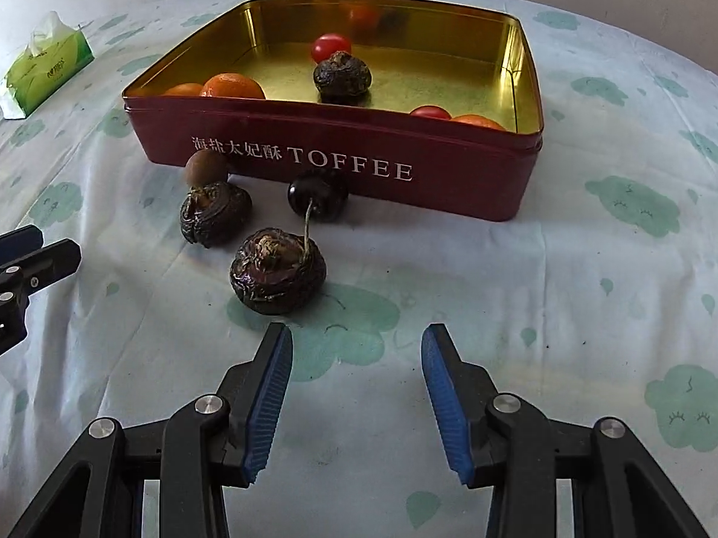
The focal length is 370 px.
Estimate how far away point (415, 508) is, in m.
0.101
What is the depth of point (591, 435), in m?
0.064
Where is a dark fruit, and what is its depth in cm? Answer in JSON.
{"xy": [275, 274], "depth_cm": 13.6}
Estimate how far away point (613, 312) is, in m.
0.138
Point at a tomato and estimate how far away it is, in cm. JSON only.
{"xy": [326, 44], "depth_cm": 25.3}
